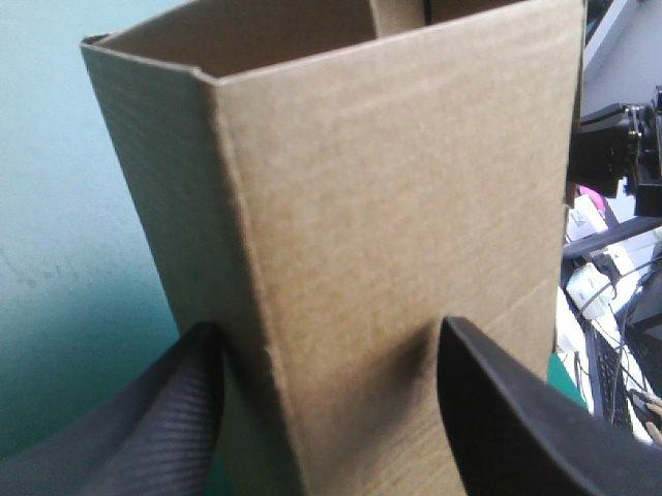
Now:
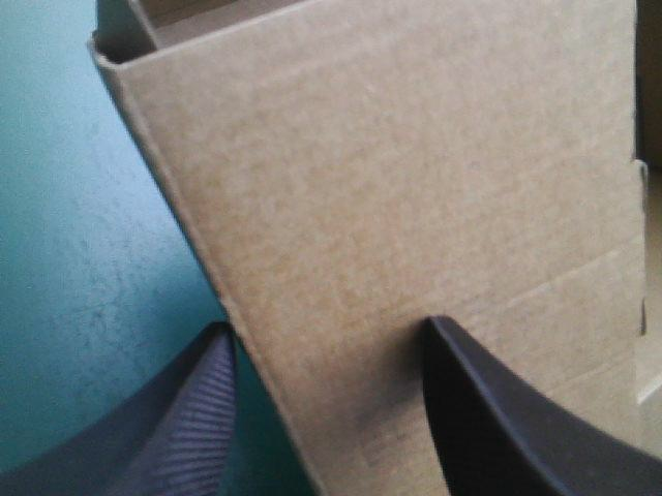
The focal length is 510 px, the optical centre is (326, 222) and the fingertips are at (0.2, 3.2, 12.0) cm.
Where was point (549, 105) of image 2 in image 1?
[526, 153]
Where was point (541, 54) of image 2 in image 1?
[526, 109]
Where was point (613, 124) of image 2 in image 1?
[556, 172]
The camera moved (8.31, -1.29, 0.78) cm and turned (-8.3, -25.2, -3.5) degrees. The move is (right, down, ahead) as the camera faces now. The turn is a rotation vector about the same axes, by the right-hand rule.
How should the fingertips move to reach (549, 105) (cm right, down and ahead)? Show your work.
Match in image 1: (526, 153)
Lens distortion: small
Corrected for the turn = (526, 153) rotated by (8.3, 25.2, 3.5) degrees = (891, 60)
Shift in x = 891 - 549 = 342 px
Pixels from centre = 891 - 326 = 565 px
Depth = (focal length * move right - pixels from centre * move ahead) / shift = (510 * 8.31 - 565 * 0.78) / 342 = (4238.1 - 440.7) / 342 = 3797.4 / 342 = 11.1 cm
Right of the camera = (x - centre x) * depth / focal length = (549 - 326) * 11.1 / 510 = 4.9 cm
Down from the camera = (y - centre y) * depth / focal length = (105 - 222) * 11.1 / 510 = -2.5 cm
From the fingertips = (right, down, depth) - fingertips = (4.9, -2.5, 11.1) - (0.2, 3.2, 12.0) = (4.7, -5.7, -0.9) cm
Between the fingers? no
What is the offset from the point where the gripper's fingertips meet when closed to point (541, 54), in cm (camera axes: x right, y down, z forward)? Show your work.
Match in image 1: (526, 109)
Lens distortion: small
Corrected for the turn = (526, 109) rotated by (8.3, 25.2, 3.5) degrees = (904, -5)
Shift in x = 904 - 541 = 363 px
Pixels from centre = 904 - 326 = 578 px
Depth = (focal length * move right - pixels from centre * move ahead) / shift = (510 * 8.31 - 578 * 0.78) / 363 = (4238.1 - 450.84) / 363 = 3787.26 / 363 = 10.4 cm
Right of the camera = (x - centre x) * depth / focal length = (541 - 326) * 10.4 / 510 = 4.4 cm
Down from the camera = (y - centre y) * depth / focal length = (54 - 222) * 10.4 / 510 = -3.4 cm
From the fingertips = (right, down, depth) - fingertips = (4.4, -3.4, 10.4) - (0.2, 3.2, 12.0) = (4.2, -6.6, -1.6) cm
Between the fingers? no
